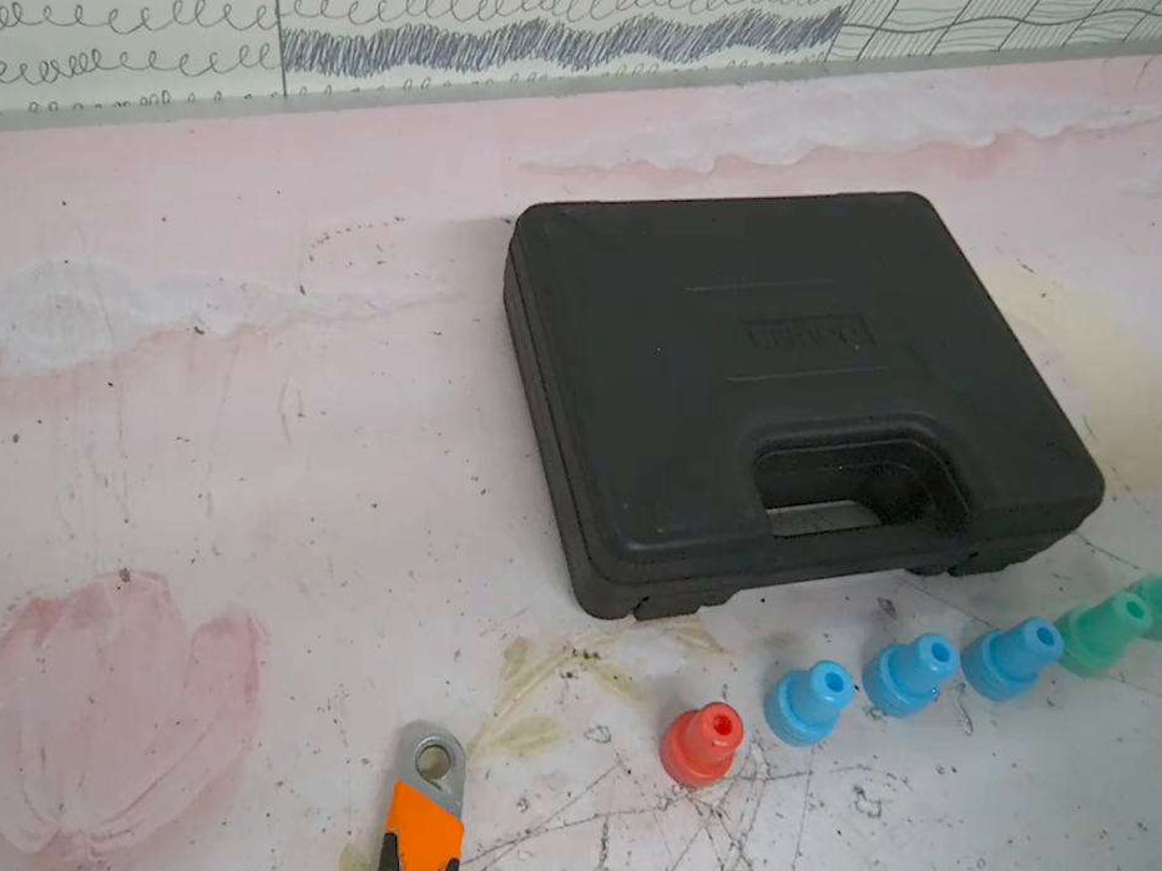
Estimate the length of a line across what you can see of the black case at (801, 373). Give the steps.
Actual size ≈ 18.4 cm
Edges: (777, 199), (829, 576)
Size in pixels = √((829 − 777)² + (576 − 199)²) = 381 px
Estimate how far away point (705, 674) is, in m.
0.360
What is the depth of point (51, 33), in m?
0.479
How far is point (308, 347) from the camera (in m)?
0.424
